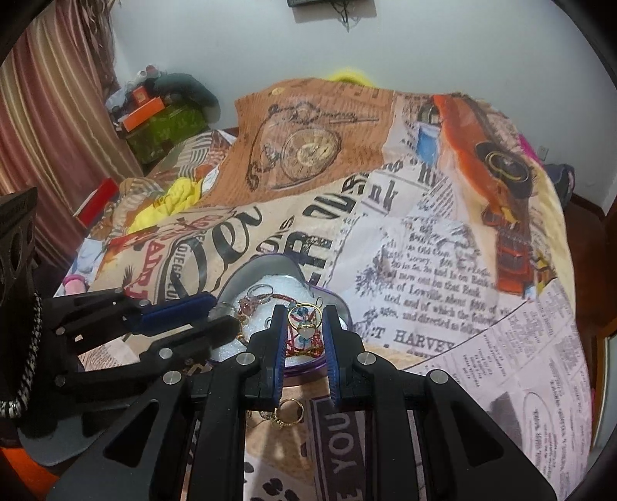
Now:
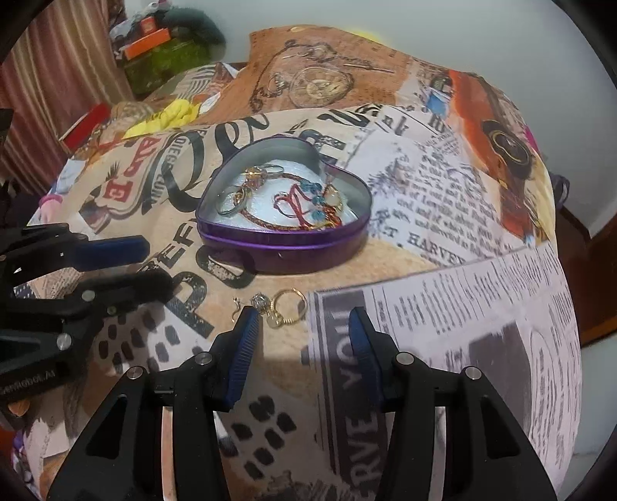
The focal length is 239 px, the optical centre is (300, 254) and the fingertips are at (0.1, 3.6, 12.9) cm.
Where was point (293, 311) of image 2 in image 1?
[293, 417]
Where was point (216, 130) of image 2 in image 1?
[213, 234]
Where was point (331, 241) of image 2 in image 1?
[316, 366]
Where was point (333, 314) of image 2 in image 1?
[326, 416]
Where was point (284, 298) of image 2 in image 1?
[285, 406]
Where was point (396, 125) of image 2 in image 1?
[385, 194]
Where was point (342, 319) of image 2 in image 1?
[334, 419]
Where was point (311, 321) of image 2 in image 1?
[308, 423]
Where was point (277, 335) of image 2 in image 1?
[282, 435]
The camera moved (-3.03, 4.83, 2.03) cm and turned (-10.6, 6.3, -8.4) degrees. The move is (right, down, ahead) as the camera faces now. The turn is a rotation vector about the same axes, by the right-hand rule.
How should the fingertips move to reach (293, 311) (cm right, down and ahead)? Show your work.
Match in image 1: (293, 417)
Lens distortion: too large to triangulate
Depth: about 12.8 cm
Right of the camera = (x - centre x) * depth / focal length = (293 - 300) * 12.8 / 239 = -0.4 cm
Down from the camera = (y - centre y) * depth / focal length = (311 - 254) * 12.8 / 239 = 3.1 cm
Offset = (right, down, depth) - fingertips = (-0.4, 3.1, 12.8) - (0.1, 3.6, 12.9) = (-0.5, -0.5, -0.1) cm
Would closing now pinch that exact spot? yes
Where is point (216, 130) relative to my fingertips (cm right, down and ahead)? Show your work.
Match in image 1: (213, 234)
Lens distortion: too large to triangulate
Depth: about 22.5 cm
Right of the camera: about -9.2 cm
Down from the camera: about -13.6 cm
Offset = (right, down, depth) - fingertips = (-9.2, -13.6, 22.5) - (0.1, 3.6, 12.9) = (-9.3, -17.2, 9.6) cm
Would closing now pinch that exact spot? no
